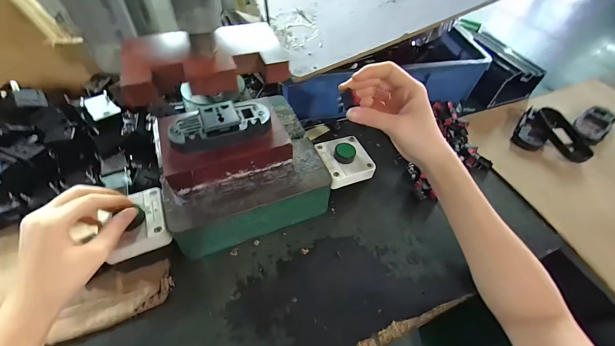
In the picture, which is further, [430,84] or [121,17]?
[430,84]

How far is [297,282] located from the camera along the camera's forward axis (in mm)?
338

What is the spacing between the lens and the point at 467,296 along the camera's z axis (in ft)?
1.081

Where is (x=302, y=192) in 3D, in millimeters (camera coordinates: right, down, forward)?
(-7, 24, 350)

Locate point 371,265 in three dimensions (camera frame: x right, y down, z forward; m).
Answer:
(0.079, 0.113, 0.352)

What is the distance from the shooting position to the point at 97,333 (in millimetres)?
288

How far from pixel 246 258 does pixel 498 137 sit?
47.0 cm

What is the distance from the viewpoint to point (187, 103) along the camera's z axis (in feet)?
1.422

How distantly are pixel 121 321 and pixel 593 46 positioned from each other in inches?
63.18

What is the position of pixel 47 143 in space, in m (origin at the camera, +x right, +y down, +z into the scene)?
(-0.323, -0.036, 0.356)

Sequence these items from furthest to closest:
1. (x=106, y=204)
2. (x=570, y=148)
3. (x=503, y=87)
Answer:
(x=503, y=87)
(x=570, y=148)
(x=106, y=204)

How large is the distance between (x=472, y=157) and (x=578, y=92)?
0.398 metres

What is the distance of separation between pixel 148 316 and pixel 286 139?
0.241 metres

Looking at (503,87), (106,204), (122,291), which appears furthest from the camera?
(503,87)

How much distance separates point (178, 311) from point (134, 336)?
43 millimetres

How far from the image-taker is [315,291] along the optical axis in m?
0.333

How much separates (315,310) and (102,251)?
22.1 centimetres

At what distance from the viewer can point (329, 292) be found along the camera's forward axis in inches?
13.08

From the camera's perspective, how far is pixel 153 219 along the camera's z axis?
0.314 metres

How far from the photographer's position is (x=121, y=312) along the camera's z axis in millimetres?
302

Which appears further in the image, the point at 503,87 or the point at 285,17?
the point at 503,87

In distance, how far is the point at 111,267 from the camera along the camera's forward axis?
12.91 inches

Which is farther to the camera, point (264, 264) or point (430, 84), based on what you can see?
point (430, 84)
